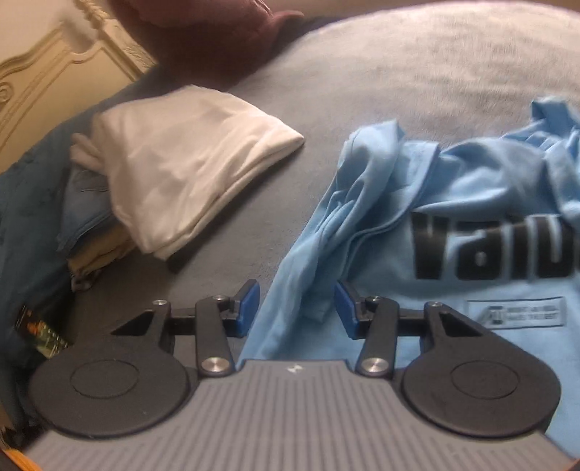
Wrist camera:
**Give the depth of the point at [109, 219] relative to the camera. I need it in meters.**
I'd say 0.305 meters.

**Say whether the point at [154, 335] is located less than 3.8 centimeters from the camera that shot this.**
no

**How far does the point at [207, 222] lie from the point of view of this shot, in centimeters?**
Approximately 28.9 centimeters.

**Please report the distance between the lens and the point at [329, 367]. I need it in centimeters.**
Somewhere near 5.9 centimeters.

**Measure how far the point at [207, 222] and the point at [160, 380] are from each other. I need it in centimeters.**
They're about 25.6 centimeters apart.

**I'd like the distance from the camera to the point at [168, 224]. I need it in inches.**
Approximately 10.8 inches.

